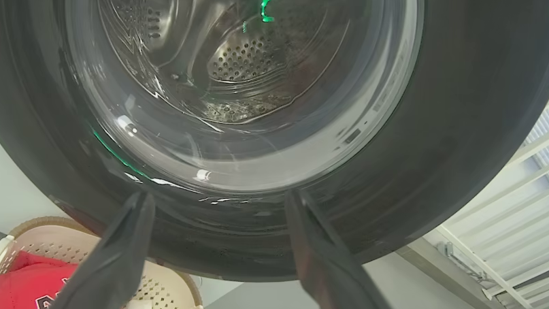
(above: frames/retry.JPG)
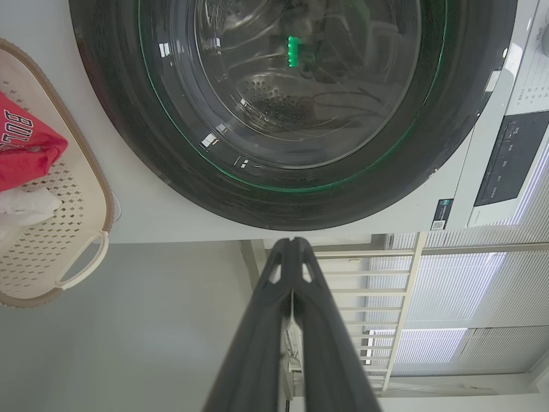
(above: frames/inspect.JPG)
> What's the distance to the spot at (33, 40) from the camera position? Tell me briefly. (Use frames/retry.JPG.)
I'd say 27.2 cm.
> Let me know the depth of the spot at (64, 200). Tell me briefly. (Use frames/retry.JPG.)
The camera is 33.6 cm from the spot at (64, 200).
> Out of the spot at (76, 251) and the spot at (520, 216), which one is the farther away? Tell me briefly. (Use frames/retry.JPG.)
My answer is the spot at (520, 216).
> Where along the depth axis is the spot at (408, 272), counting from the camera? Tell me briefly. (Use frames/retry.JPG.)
168.4 cm or so.
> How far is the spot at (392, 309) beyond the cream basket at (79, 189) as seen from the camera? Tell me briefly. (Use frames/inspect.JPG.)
Roughly 131.3 cm.
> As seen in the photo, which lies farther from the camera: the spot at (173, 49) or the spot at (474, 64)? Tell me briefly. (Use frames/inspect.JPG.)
The farther one is the spot at (173, 49).
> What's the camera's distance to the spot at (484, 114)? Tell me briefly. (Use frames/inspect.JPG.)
Approximately 36.1 cm.
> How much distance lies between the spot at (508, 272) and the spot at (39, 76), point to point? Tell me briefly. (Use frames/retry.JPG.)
approx 245.1 cm
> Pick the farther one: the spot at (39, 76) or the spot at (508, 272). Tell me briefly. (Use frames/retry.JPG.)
The spot at (508, 272) is further.
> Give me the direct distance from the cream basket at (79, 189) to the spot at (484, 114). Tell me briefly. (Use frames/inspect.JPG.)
Just about 62.9 cm.
